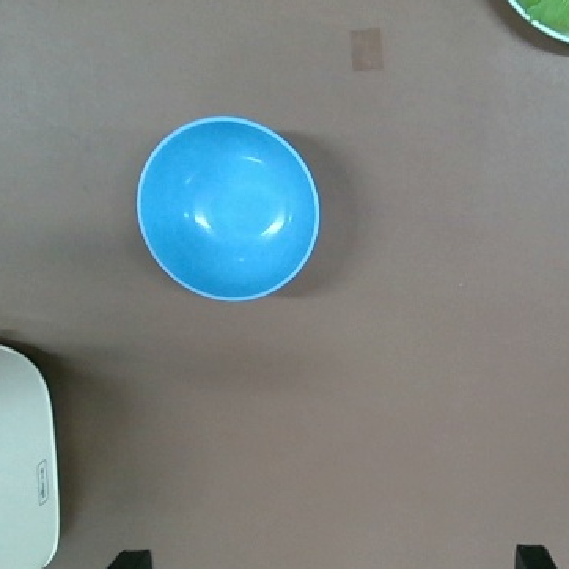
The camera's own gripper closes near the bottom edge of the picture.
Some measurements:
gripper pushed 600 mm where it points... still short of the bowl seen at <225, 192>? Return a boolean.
False
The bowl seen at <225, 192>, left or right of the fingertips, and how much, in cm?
Left by 11.1 cm.
